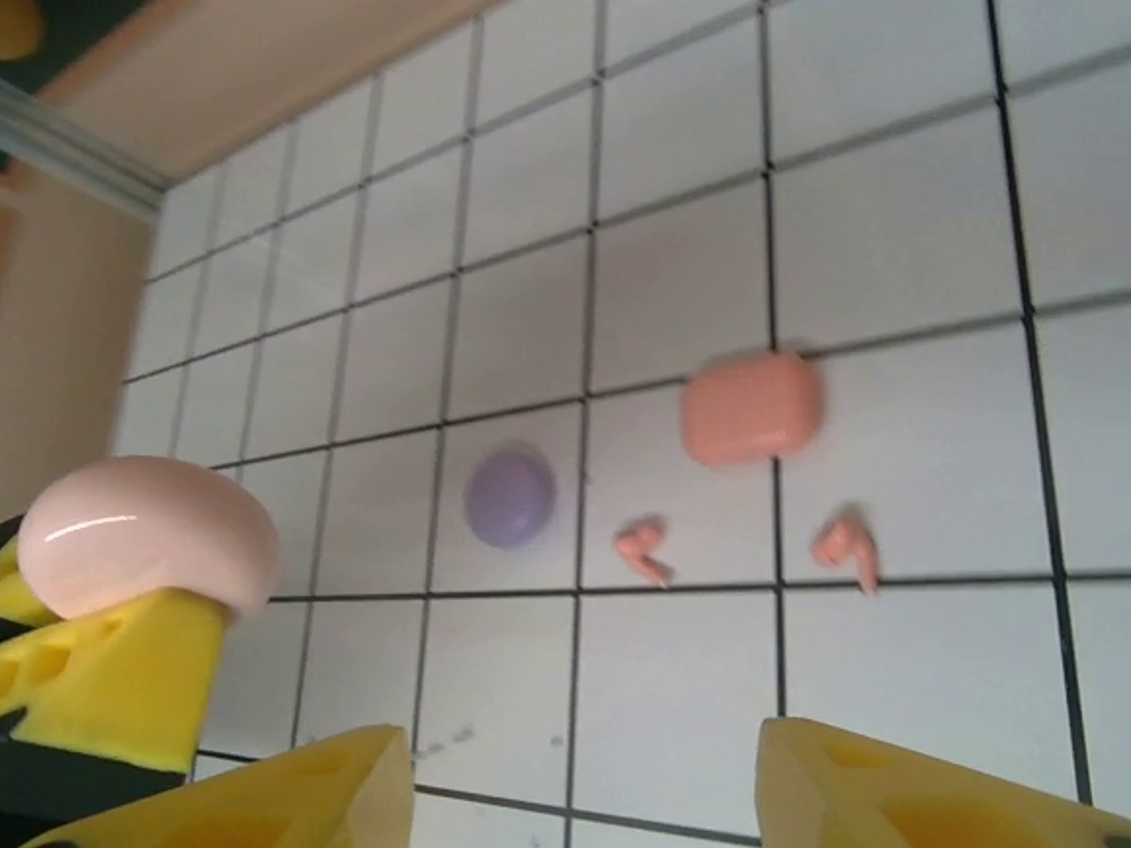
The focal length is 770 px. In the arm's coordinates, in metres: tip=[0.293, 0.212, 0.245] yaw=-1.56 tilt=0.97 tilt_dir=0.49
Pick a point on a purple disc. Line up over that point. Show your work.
Purple disc: at (512, 483)
Going straight down, the gripper lands at: (946, 754)
Error right in the image ~ -0.175 m
Error up in the image ~ 0.132 m
Image right, in the arm's axes = (cos(yaw), sin(yaw)) = (cos(-1.56), sin(-1.56)) = (0.011, -1.000)
Image up, in the arm's axes = (-sin(yaw), cos(yaw)) = (1.000, 0.011)
Move = error right * image right + error up * image up = -0.175 * (0.011, -1.000) + 0.132 * (1.000, 0.011) = (0.130, 0.176) m
New position = tip + move = (0.293, 0.212) + (0.130, 0.176) = (0.423, 0.388) m
Length of the move = sqrt(0.130**2 + 0.176**2) = 0.219 m
Lined up to begin with (within 0.02 m)? 0.219 >= 0.02, so no
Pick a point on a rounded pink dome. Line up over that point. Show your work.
Rounded pink dome: at (129, 526)
Going straight down, the gripper lands at: (946, 754)
Error right in the image ~ -0.096 m
Error up in the image ~ 0.043 m
Image right, in the arm's axes = (cos(yaw), sin(yaw)) = (cos(-1.56), sin(-1.56)) = (0.011, -1.000)
Image up, in the arm's axes = (-sin(yaw), cos(yaw)) = (1.000, 0.011)
Move = error right * image right + error up * image up = -0.096 * (0.011, -1.000) + 0.043 * (1.000, 0.011) = (0.042, 0.096) m
New position = tip + move = (0.293, 0.212) + (0.042, 0.096) = (0.335, 0.308) m
Length of the move = sqrt(0.042**2 + 0.096**2) = 0.105 m
Lined up to begin with (within 0.02 m)? 0.105 >= 0.02, so no
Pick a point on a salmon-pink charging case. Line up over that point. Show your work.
Salmon-pink charging case: at (751, 409)
Going straight down, the gripper lands at: (946, 754)
Error right in the image ~ -0.048 m
Error up in the image ~ 0.138 m
Image right, in the arm's axes = (cos(yaw), sin(yaw)) = (cos(-1.56), sin(-1.56)) = (0.011, -1.000)
Image up, in the arm's axes = (-sin(yaw), cos(yaw)) = (1.000, 0.011)
Move = error right * image right + error up * image up = -0.048 * (0.011, -1.000) + 0.138 * (1.000, 0.011) = (0.137, 0.050) m
New position = tip + move = (0.293, 0.212) + (0.137, 0.050) = (0.430, 0.262) m
Length of the move = sqrt(0.137**2 + 0.050**2) = 0.146 m
Lined up to begin with (within 0.02 m)? 0.146 >= 0.02, so no
